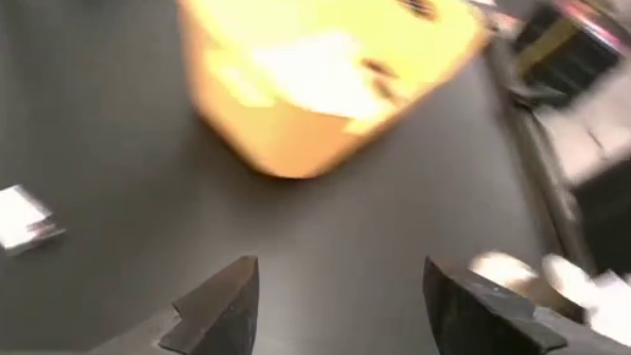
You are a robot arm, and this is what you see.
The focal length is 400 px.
Does the left side of the frame lie nearer to the small battery located at (10, 216) than the right side does? -> yes
If the camera image were accidentally flipped horizontally twice, which side of the gripper would the small battery located at (10, 216) be on, left or right? -> left
